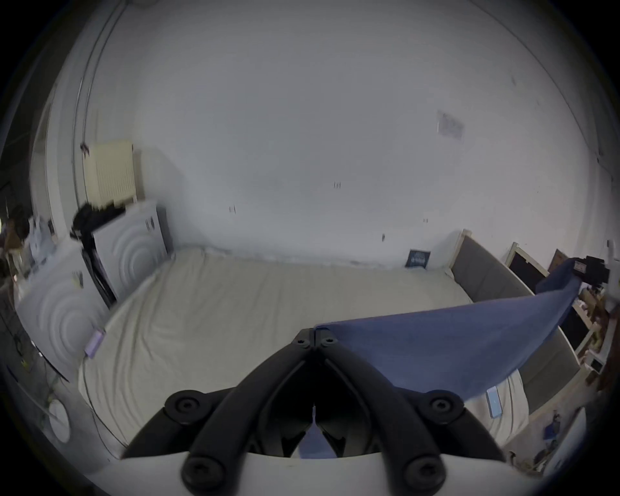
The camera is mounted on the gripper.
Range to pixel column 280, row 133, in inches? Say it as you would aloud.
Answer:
thirty-four inches
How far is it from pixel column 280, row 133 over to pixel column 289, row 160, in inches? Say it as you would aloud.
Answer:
six inches
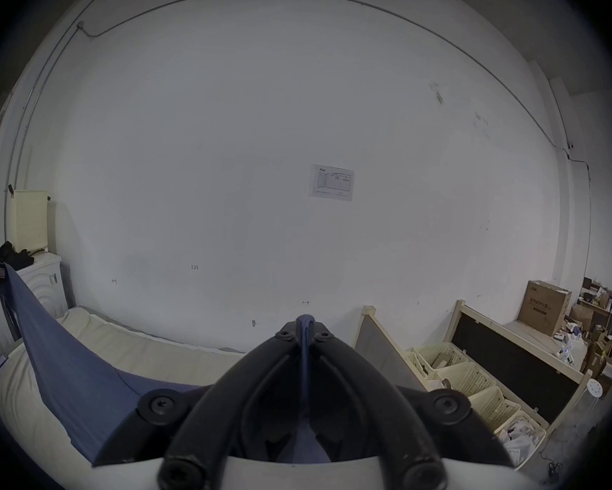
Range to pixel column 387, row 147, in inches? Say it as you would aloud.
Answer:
thirty-nine inches
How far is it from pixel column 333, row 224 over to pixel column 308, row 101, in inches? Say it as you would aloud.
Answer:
twenty-seven inches
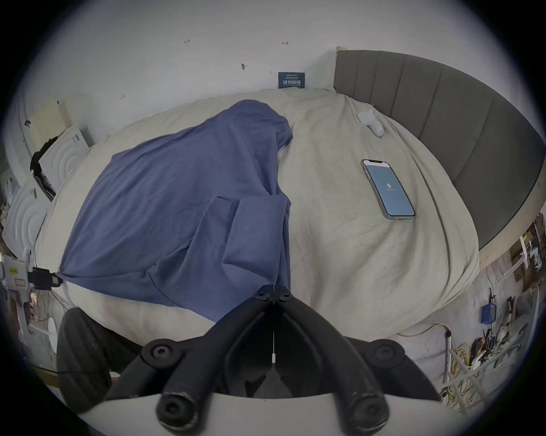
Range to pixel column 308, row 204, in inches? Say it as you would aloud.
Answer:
nine inches
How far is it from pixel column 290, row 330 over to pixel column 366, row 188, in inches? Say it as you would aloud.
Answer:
ten inches
